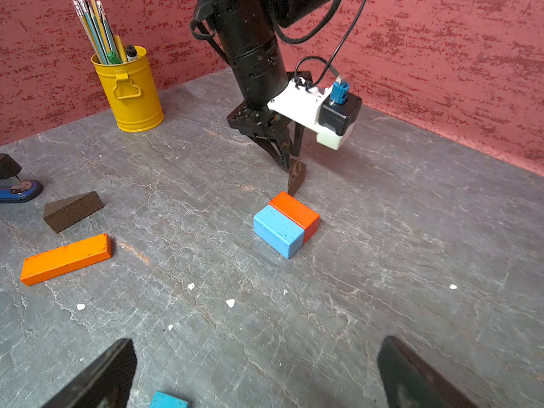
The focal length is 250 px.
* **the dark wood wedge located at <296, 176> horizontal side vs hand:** Right
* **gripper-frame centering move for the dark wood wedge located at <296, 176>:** 2.3 in right / 1.3 in down
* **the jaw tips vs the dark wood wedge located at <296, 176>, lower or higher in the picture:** Lower
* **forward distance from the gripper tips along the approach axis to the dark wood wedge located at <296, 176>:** 10.9 in
